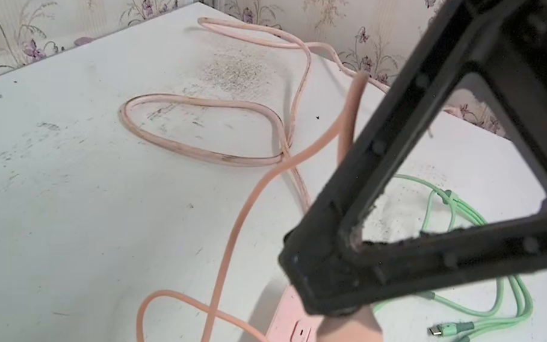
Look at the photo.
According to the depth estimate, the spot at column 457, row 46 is 0.074 m from the camera.
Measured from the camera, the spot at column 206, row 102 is 0.500 m away.
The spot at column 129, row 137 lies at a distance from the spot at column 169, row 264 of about 0.155 m.
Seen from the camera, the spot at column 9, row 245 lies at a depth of 0.339 m.
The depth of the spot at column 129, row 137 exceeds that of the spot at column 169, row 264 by 0.102 m.
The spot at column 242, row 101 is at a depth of 0.512 m.
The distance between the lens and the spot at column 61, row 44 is 0.579 m.
